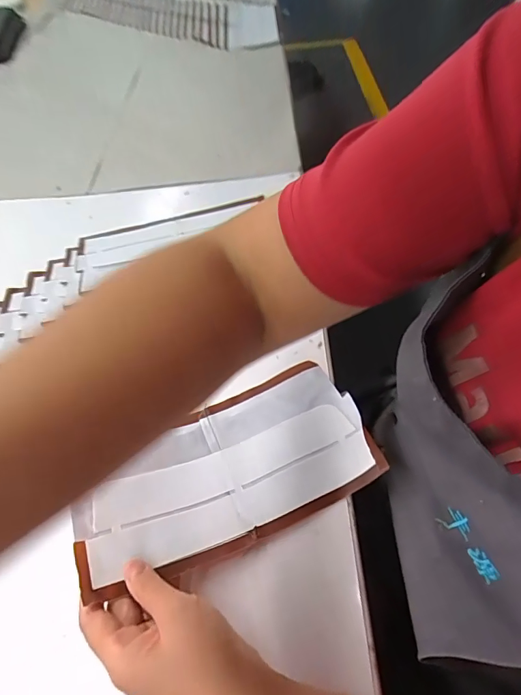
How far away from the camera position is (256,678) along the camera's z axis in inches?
9.01

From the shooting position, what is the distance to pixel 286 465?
1.133 feet

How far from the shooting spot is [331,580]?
29.8 cm

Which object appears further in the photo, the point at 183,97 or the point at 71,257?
the point at 183,97

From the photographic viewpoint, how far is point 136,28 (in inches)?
40.36

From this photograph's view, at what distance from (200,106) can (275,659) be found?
34.45 inches

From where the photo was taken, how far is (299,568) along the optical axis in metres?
0.303

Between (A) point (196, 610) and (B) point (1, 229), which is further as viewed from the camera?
(B) point (1, 229)

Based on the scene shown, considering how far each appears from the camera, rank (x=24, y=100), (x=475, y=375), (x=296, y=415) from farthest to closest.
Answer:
(x=24, y=100) → (x=296, y=415) → (x=475, y=375)

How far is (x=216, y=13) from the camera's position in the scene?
0.917 meters

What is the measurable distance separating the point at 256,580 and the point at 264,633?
32 mm

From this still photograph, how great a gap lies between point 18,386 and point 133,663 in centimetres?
17.8

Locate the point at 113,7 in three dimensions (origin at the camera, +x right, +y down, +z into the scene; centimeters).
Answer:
(-39.1, -90.3, 110.6)

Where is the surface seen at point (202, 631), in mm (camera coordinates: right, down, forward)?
(-33, 162, 237)

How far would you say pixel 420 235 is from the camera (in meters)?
0.195

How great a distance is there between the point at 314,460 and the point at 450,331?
16.8cm

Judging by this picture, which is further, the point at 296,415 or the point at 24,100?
the point at 24,100

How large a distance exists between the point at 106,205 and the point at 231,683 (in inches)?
22.98

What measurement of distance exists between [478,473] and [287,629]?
17.2 centimetres

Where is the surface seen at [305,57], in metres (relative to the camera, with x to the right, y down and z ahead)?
(0.230, -1.490, 2.139)

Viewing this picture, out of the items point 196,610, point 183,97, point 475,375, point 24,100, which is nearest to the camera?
point 475,375

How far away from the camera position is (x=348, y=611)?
28.5 centimetres

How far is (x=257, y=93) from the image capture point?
0.816 m
